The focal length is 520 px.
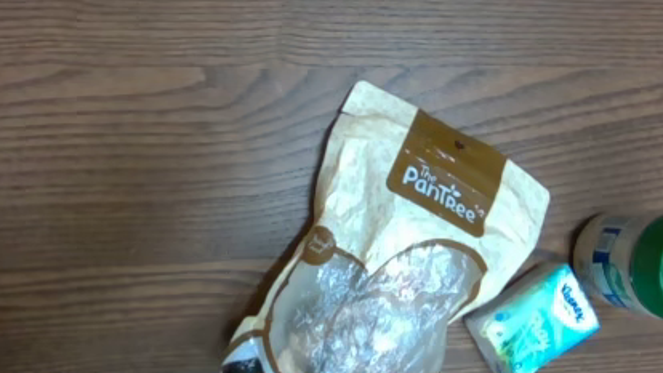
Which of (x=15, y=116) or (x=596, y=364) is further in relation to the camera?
(x=596, y=364)

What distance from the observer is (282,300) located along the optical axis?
0.991 feet

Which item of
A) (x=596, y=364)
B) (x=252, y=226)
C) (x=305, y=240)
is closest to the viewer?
(x=305, y=240)

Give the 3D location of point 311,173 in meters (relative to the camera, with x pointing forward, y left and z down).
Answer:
(0.340, 0.013, -0.008)

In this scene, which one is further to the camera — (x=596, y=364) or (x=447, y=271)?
(x=596, y=364)

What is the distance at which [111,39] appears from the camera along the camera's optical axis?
0.33m

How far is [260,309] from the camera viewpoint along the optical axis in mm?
331

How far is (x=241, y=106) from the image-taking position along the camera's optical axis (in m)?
0.34

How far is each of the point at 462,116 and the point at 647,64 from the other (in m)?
0.15

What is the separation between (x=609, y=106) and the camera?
0.37 meters

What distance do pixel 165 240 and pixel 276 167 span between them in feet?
0.27

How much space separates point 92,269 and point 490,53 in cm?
29.7

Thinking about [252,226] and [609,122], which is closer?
[252,226]

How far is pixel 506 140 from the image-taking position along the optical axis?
361mm

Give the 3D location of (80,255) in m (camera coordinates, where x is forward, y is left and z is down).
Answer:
(0.317, 0.154, 0.043)

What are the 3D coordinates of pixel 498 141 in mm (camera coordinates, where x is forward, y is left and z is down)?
(360, -115, -30)

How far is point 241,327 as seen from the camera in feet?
1.01

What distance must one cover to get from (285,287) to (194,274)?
0.210ft

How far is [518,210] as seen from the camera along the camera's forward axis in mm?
333

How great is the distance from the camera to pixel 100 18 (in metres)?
0.33

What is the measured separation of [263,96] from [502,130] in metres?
0.16

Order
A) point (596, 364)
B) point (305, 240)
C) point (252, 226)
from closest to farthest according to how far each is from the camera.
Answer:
point (305, 240), point (252, 226), point (596, 364)

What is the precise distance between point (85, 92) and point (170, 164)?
0.07 meters
